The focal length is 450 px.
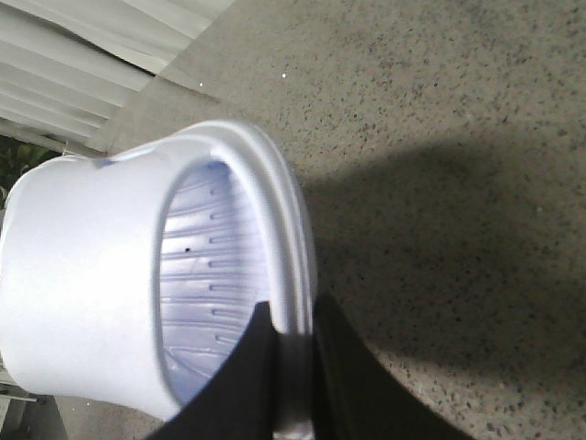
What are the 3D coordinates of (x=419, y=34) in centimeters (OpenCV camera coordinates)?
(7.6, -11.2, 27.2)

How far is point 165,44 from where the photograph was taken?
2.478 ft

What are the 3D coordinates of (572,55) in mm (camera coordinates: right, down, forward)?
(116, -68, 187)

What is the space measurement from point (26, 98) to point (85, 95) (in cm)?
23.5

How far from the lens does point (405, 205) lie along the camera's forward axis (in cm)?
24.1

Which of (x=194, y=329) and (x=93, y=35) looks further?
(x=93, y=35)

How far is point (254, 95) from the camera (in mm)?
456

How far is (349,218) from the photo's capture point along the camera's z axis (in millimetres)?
276

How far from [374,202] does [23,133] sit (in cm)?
104.4

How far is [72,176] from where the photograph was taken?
0.481 ft

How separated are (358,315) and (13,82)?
1.171 m

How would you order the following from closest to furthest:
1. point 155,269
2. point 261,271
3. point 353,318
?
point 155,269 < point 261,271 < point 353,318

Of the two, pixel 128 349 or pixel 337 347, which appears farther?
pixel 128 349

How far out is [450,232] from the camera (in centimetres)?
21.3

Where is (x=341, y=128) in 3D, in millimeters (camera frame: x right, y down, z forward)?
(34, -63, 311)

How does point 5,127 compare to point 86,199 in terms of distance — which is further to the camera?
point 5,127

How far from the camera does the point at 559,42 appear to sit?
19.3 cm

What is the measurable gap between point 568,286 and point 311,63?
0.898 ft

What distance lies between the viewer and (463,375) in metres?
0.188

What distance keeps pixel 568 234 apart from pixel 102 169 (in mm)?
166

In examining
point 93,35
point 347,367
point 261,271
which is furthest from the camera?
point 93,35

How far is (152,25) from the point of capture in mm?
704

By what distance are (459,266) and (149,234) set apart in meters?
0.141
